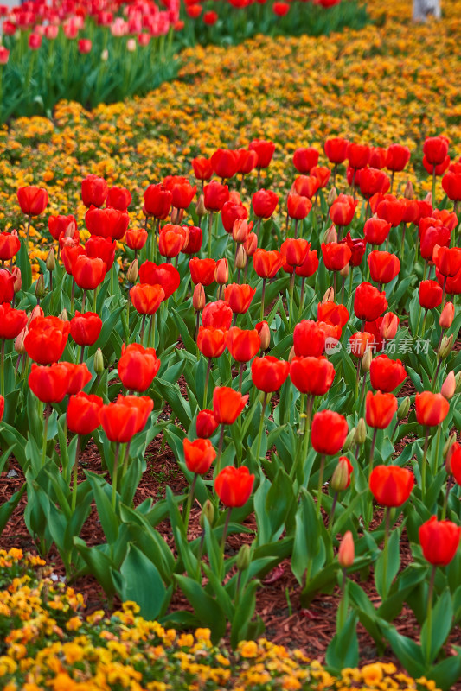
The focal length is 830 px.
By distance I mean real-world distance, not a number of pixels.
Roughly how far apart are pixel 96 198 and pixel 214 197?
620mm

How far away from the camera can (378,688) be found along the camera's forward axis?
2.34m

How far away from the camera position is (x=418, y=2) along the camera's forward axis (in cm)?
1547

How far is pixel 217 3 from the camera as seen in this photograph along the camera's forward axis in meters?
13.5

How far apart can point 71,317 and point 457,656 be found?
2376mm

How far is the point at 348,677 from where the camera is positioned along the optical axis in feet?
7.55

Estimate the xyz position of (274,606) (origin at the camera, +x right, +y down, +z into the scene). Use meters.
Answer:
(0.15, 0.86, 2.76)

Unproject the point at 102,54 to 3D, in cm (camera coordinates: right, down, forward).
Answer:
(-151, -342, 980)

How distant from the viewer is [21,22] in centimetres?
937

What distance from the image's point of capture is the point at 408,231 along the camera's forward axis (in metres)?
5.20

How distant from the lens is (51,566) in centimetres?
284

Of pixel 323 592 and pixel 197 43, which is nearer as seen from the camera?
pixel 323 592

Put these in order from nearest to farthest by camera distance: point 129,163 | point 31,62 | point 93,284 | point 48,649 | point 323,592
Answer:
1. point 48,649
2. point 323,592
3. point 93,284
4. point 129,163
5. point 31,62

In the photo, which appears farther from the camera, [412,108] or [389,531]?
[412,108]

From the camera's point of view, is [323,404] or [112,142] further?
[112,142]

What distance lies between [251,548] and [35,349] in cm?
99

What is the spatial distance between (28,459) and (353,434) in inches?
47.0

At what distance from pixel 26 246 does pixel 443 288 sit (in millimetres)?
2220

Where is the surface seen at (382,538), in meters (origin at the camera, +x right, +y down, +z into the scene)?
(0.51, 0.64, 2.77)

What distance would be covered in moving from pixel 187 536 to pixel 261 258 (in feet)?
4.45

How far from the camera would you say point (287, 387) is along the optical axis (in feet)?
11.6

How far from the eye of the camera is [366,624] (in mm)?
2504

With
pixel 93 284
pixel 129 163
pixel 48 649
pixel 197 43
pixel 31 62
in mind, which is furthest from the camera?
pixel 197 43
